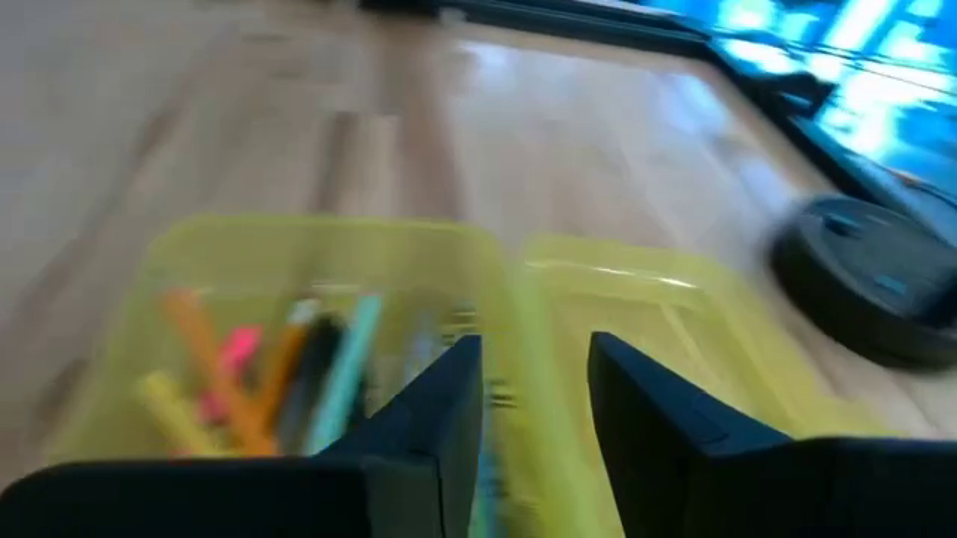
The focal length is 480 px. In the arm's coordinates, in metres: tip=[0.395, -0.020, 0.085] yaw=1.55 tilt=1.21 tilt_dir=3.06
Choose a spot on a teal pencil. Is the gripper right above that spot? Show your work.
Teal pencil: pixel (331, 416)
Going straight down, the gripper lands at: (475, 518)
Offset right in the image ≈ -0.057 m
Offset up in the image ≈ 0.026 m
Image right, in the arm's axes = (cos(yaw), sin(yaw)) = (cos(1.55), sin(1.55)) = (0.021, 1.000)
Image up, in the arm's axes = (-sin(yaw), cos(yaw)) = (-1.000, 0.021)
Move = offset right × image right + offset up × image up = -0.057 × (0.021, 1.000) + 0.026 × (-1.000, 0.021) = (-0.027, -0.056) m
Target = tip + move = (0.395, -0.020) + (-0.027, -0.056) = (0.368, -0.076) m
Distance to move = √((-0.027)² + (-0.056)²) = 0.062 m
Lined up (within 0.02 m)? 0.062 ≥ 0.02, so no
